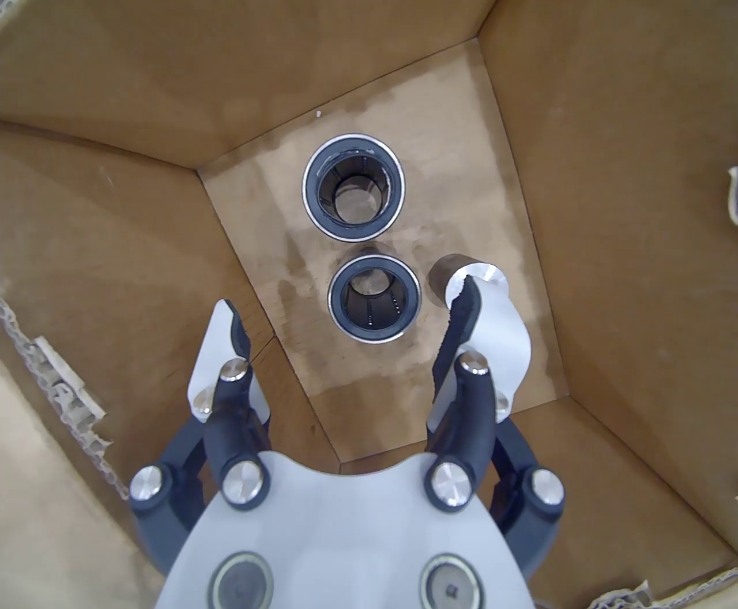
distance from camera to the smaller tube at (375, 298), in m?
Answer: Approx. 0.205 metres.
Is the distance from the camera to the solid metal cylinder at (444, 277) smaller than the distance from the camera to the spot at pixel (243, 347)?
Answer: No.
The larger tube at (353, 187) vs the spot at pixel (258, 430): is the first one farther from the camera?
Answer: Yes.
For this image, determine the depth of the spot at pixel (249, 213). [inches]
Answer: Approx. 8.1 inches.
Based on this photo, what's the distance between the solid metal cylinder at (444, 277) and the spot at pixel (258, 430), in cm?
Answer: Approx. 13.7 centimetres.
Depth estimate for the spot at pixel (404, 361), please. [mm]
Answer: Approx. 231 millimetres.
